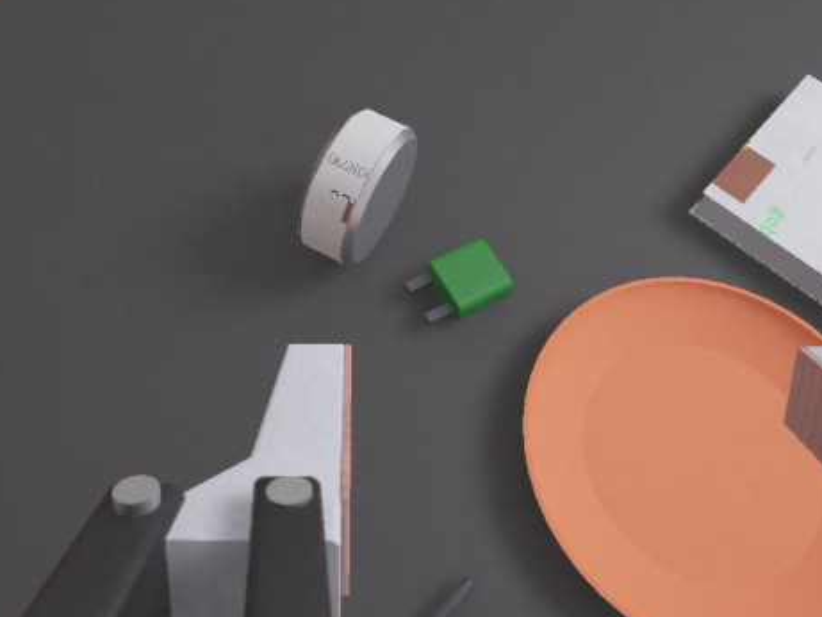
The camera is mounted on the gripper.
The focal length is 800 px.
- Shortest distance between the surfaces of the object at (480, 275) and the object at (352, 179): 28mm
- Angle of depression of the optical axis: 64°
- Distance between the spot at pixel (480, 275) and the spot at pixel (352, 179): 99mm
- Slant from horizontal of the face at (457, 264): 1°
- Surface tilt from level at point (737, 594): 17°
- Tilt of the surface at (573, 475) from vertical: 71°
